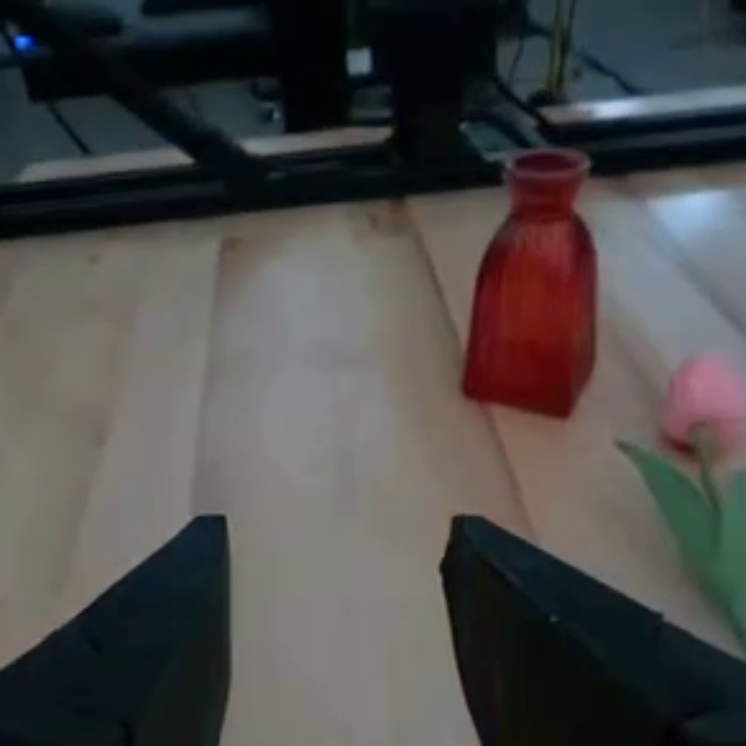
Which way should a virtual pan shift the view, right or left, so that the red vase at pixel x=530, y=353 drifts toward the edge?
Left.
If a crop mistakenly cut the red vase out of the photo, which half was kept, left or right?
Left.
